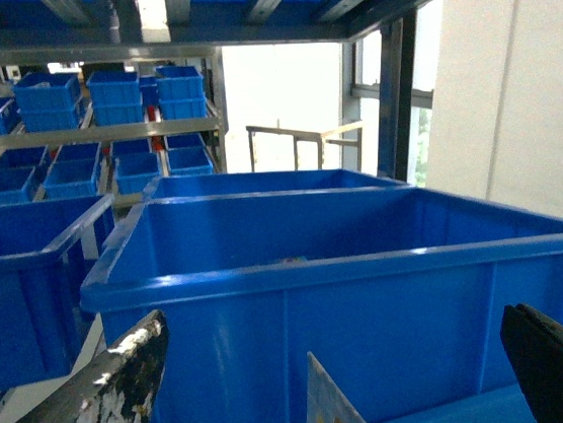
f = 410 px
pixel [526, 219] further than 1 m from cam No.
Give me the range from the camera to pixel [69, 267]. Maybe 0.537 m.
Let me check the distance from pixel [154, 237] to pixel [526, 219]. Straight line: 0.492 m.
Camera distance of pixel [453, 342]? About 0.356 m.
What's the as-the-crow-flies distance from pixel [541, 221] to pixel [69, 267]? About 0.579 m apart.
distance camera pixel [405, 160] I'd estimate 0.863 m.
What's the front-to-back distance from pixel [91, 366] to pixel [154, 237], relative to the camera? Just about 0.521 m.
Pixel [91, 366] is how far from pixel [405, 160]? 0.852 m or so.
